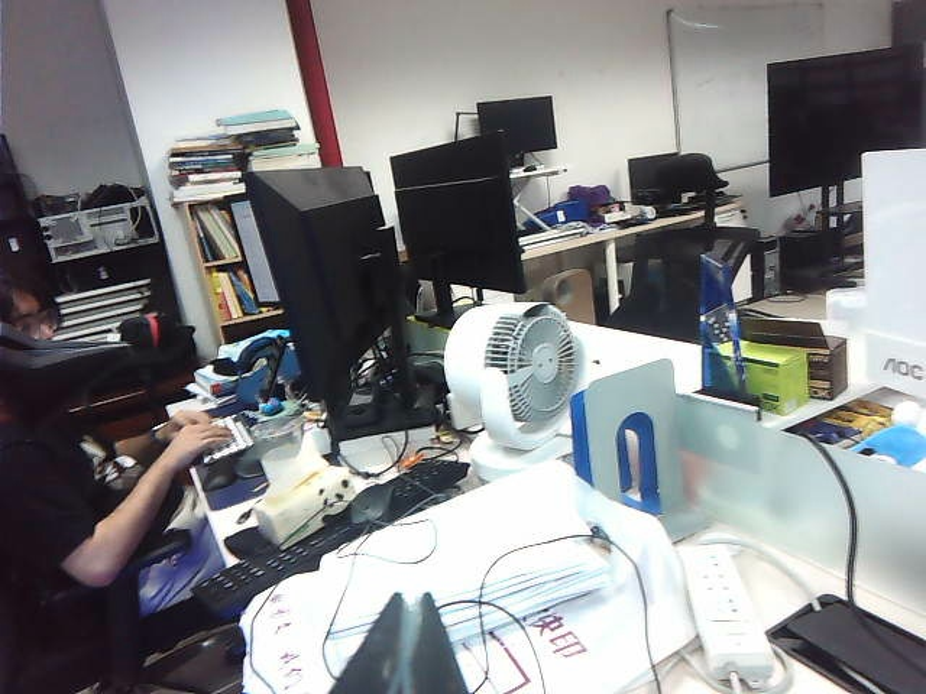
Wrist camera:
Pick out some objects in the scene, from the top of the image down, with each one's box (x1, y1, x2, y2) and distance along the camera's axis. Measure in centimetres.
1. black monitor: [767, 45, 923, 197]; 436.9 cm
2. black monitor: [476, 95, 557, 165]; 411.3 cm
3. black monitor: [391, 132, 527, 327]; 162.3 cm
4. black monitor: [628, 152, 681, 207]; 456.5 cm
5. black office chair: [605, 153, 760, 341]; 233.8 cm
6. black monitor: [245, 168, 430, 442]; 112.0 cm
7. wooden bookshelf: [181, 198, 285, 343]; 281.2 cm
8. white desk fan: [444, 302, 585, 480]; 102.2 cm
9. green box: [721, 341, 809, 415]; 101.1 cm
10. black keyboard: [192, 460, 469, 619]; 90.0 cm
11. black computer mouse: [201, 461, 239, 492]; 133.8 cm
12. black computer mouse: [350, 484, 392, 525]; 98.2 cm
13. black office chair: [0, 531, 218, 694]; 136.6 cm
14. white power strip: [679, 545, 774, 688]; 63.9 cm

